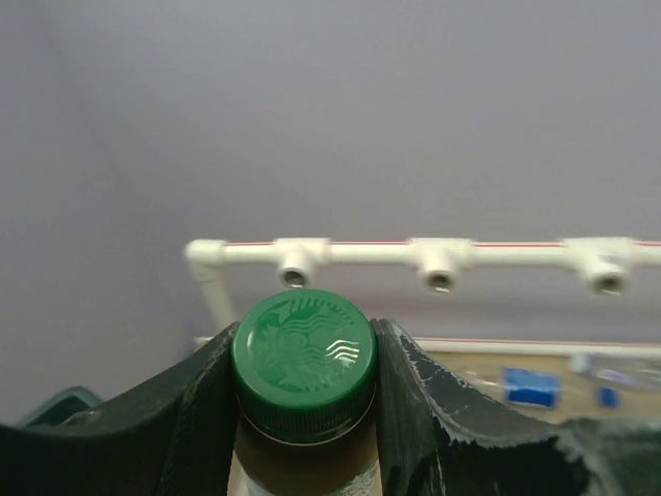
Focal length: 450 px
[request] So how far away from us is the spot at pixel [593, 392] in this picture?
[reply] 27.9 in.
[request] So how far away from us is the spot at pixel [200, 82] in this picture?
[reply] 24.2 in.
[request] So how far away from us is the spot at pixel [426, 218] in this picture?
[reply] 26.8 in.
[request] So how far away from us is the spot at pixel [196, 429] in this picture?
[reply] 3.4 in.
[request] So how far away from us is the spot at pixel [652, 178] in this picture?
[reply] 22.9 in.
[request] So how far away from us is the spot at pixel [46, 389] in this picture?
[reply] 23.6 in.
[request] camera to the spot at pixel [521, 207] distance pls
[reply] 25.2 in.
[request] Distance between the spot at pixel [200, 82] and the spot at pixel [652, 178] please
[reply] 24.6 in.
